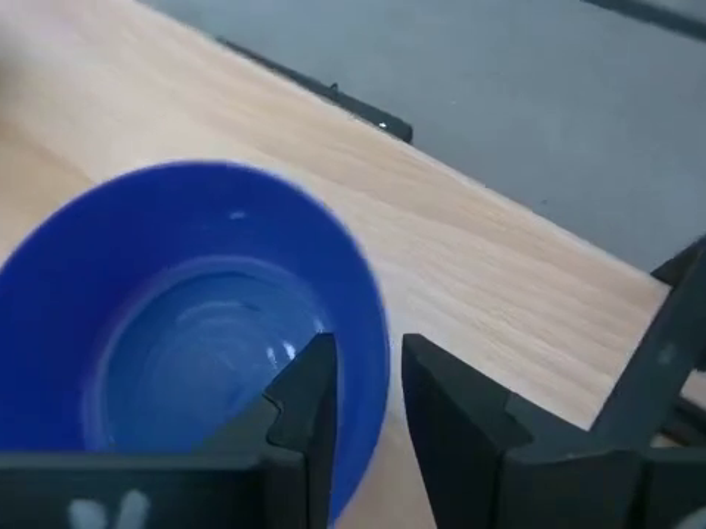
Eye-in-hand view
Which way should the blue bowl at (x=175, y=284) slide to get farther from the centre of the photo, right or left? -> left
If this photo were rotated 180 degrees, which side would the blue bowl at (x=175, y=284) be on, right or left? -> right
